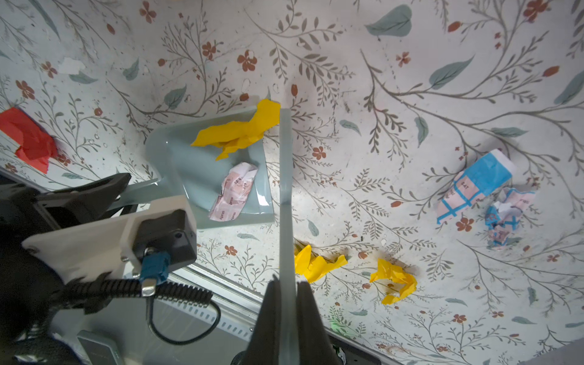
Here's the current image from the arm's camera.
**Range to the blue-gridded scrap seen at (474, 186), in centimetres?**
18.8 centimetres.

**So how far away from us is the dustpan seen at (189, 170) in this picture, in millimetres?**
236 millimetres.

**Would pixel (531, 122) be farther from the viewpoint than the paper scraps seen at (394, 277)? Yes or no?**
No.

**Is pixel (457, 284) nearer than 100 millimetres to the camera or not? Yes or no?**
No.

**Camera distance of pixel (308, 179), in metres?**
0.228 metres.

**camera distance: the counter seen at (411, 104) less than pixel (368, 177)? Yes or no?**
Yes.

